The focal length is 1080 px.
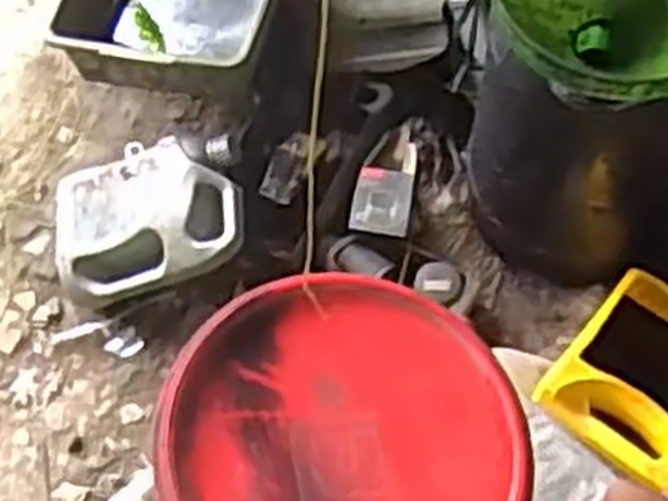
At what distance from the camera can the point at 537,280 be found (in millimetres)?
1602

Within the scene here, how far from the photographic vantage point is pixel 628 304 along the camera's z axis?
4.928 feet

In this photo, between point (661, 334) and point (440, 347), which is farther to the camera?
point (661, 334)

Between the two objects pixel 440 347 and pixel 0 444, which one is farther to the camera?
pixel 0 444

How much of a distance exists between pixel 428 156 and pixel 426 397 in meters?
1.098

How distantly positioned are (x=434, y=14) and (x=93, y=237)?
59.0 cm

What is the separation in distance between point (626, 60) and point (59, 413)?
89.0cm

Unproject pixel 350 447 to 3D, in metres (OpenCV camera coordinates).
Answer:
(0.007, 0.098, 0.539)

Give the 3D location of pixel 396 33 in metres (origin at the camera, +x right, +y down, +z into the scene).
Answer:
(0.087, -0.321, 1.630)

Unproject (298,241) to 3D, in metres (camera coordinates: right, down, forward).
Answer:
(-0.056, -0.013, 1.560)

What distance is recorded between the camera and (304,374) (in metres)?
0.549

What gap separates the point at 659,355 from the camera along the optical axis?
1506 millimetres

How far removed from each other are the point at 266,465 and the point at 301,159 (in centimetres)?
110.3

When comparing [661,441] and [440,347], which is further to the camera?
[661,441]

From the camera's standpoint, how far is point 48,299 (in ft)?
5.196

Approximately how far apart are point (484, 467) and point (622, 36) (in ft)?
2.380

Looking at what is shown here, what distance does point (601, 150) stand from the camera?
1316mm

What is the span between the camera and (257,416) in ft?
1.758

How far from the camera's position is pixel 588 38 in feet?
3.791

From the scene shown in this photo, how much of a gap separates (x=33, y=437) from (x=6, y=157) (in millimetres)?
466

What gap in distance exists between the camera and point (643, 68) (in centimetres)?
113.9
